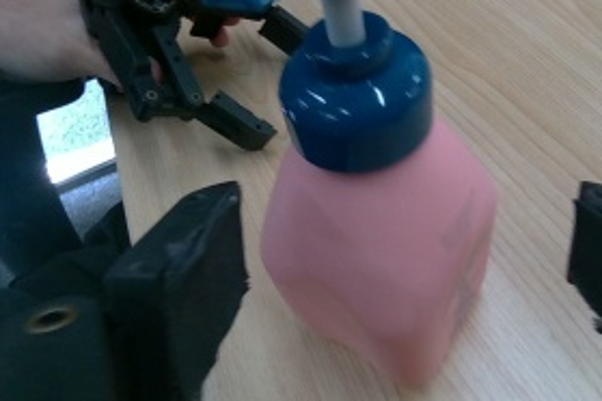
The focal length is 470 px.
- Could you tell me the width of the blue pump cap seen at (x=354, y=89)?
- about 1.4in
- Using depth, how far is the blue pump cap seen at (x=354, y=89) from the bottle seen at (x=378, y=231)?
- about 1.6in
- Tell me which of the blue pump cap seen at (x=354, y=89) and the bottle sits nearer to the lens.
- the blue pump cap
